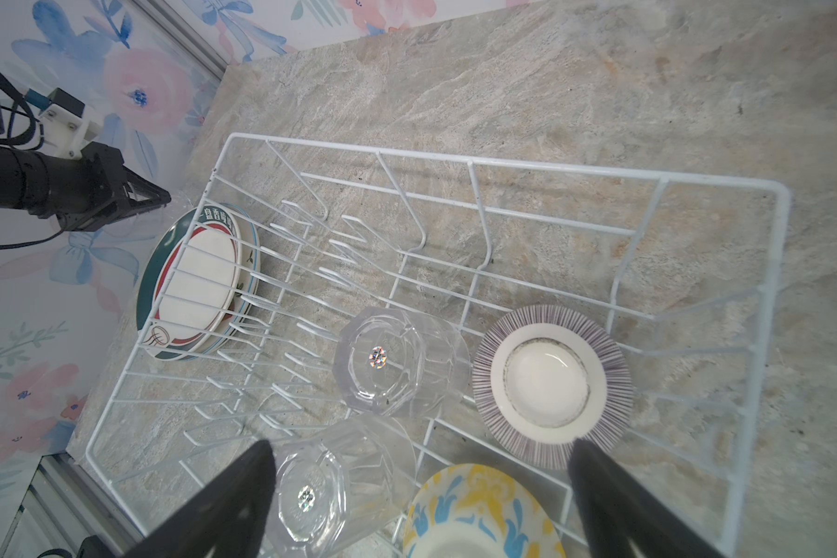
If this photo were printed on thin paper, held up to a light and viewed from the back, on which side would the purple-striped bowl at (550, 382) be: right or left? left
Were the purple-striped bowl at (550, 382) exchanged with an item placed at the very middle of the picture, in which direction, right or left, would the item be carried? right
